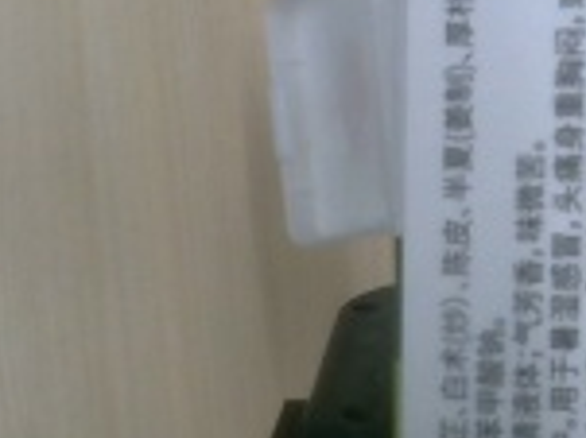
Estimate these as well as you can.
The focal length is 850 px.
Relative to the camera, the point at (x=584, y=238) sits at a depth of 6cm.
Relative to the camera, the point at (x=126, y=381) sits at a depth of 29cm.
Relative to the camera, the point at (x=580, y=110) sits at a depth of 6cm.
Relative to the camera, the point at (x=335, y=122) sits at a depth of 22cm.
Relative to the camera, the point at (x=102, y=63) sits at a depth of 30cm.
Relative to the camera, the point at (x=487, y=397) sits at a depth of 7cm.
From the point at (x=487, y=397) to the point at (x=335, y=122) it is 16cm.
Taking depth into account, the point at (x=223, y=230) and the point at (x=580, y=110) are 23cm apart.
